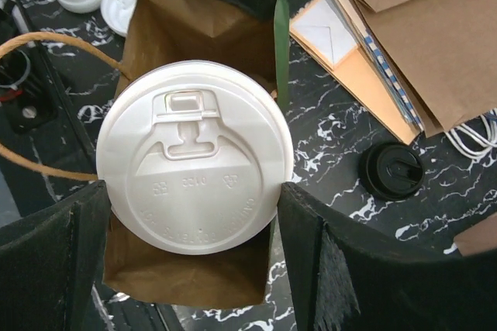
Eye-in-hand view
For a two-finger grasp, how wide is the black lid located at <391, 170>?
8.7 cm
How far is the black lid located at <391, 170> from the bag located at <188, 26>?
37.5 cm
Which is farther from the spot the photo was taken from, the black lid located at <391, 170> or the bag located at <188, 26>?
the black lid
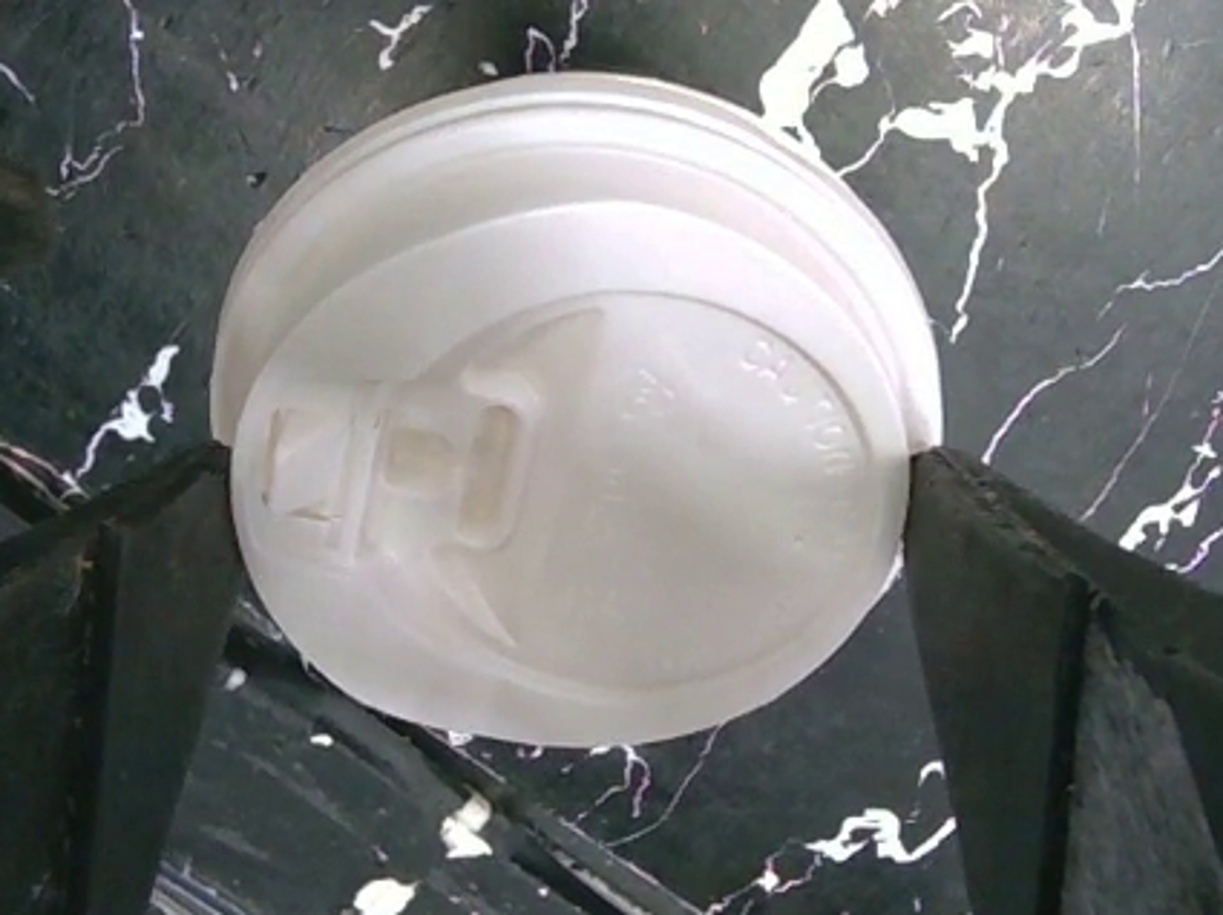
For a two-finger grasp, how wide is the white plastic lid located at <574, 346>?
8.3 cm
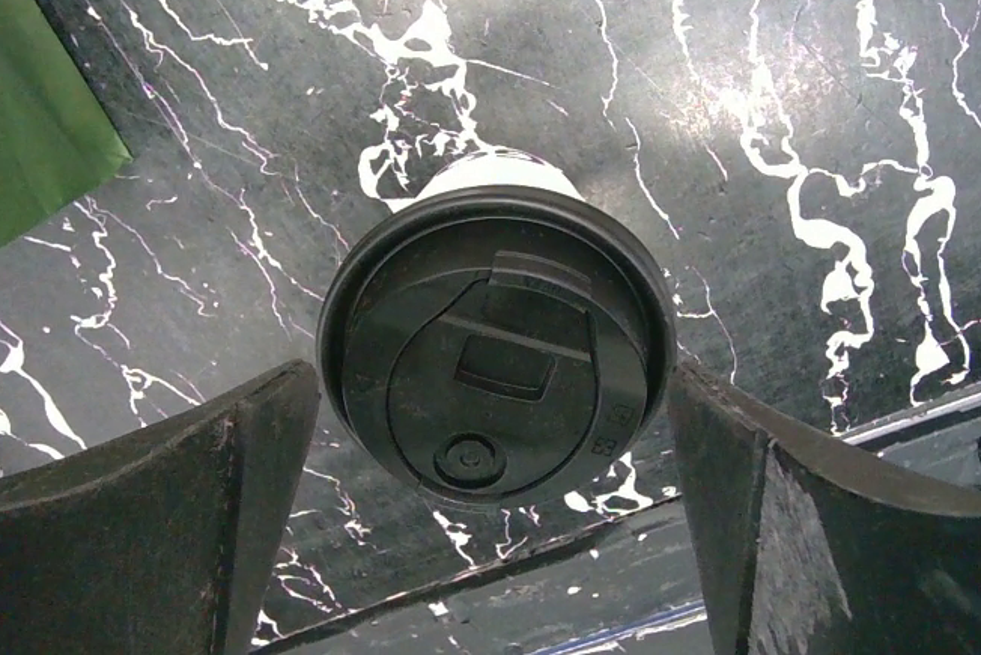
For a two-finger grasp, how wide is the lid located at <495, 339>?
8.5 cm
